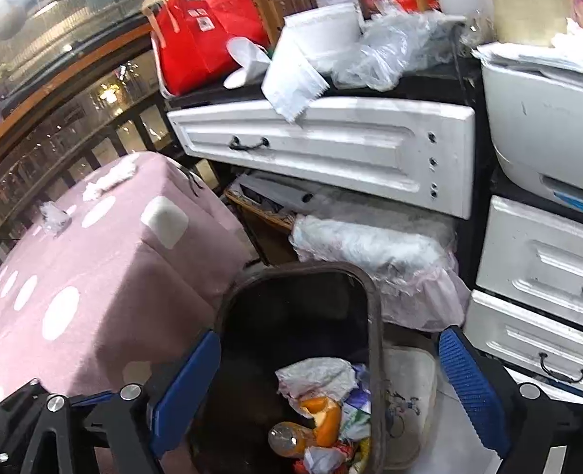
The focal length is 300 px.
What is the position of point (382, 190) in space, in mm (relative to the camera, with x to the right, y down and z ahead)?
(125, -66, 403)

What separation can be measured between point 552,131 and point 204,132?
2.192ft

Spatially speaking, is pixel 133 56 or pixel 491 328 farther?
pixel 133 56

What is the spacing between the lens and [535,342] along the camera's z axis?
1.140 ft

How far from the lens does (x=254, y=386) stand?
419 millimetres

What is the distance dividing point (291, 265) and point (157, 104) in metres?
1.274

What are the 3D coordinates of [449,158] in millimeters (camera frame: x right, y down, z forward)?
(172, -90, 292)

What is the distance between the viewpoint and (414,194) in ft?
1.200

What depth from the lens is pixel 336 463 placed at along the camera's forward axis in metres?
0.361

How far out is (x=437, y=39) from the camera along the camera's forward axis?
22.5 centimetres

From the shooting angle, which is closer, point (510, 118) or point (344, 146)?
point (510, 118)

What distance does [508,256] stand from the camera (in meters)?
0.322

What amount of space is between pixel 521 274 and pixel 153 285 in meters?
0.448

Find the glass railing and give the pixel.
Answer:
[86, 107]

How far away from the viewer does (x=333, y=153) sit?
423mm

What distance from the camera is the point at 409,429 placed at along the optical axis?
0.448 metres

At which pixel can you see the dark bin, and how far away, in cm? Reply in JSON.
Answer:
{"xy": [301, 373], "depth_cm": 45.8}

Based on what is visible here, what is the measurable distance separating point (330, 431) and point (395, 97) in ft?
1.640

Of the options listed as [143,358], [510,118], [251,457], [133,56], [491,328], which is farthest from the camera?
[133,56]
